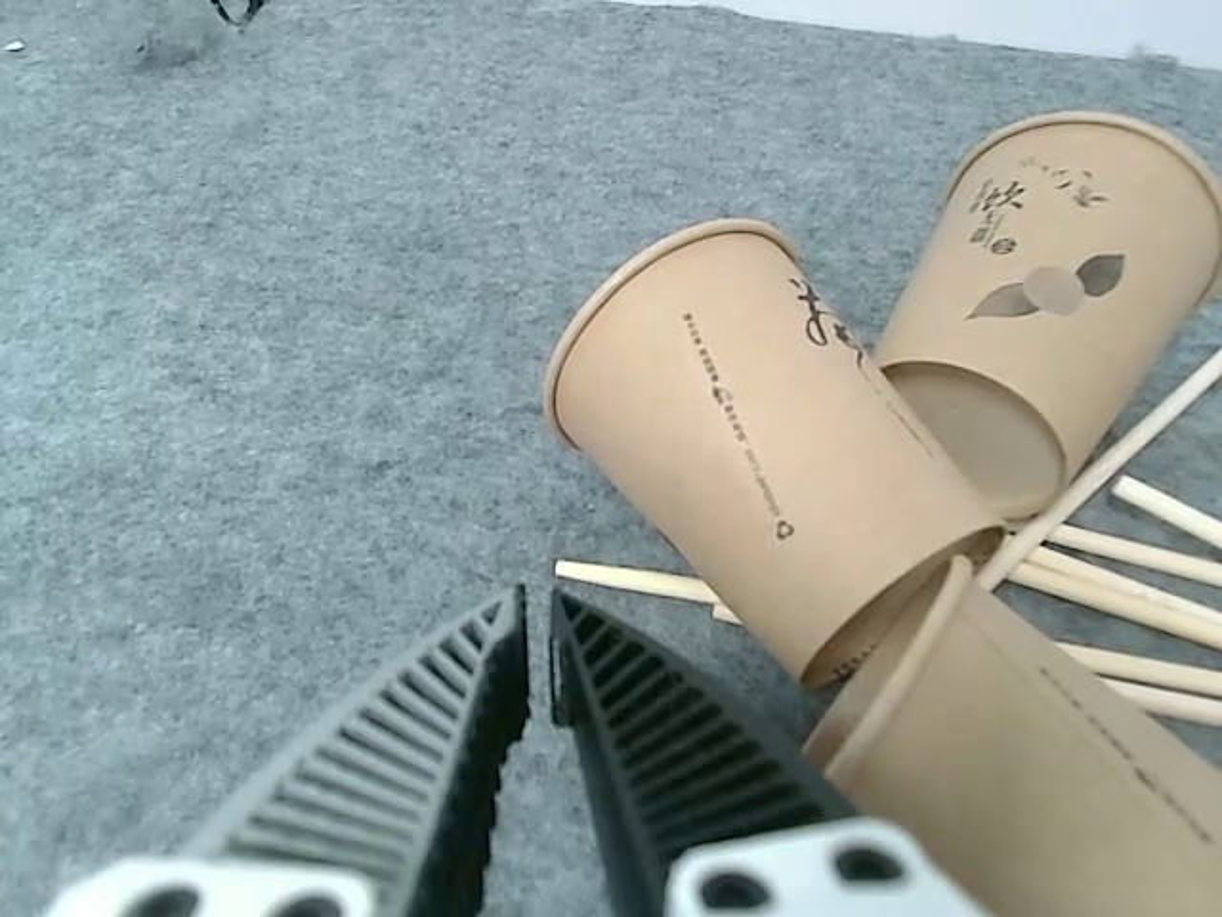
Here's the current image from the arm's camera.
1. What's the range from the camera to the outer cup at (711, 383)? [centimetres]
17 cm
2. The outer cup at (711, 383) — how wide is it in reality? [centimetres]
6 cm
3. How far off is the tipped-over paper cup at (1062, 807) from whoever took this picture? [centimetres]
12 cm
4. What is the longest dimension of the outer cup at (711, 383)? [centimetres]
9 cm
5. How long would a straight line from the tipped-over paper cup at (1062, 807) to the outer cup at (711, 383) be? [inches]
4 in
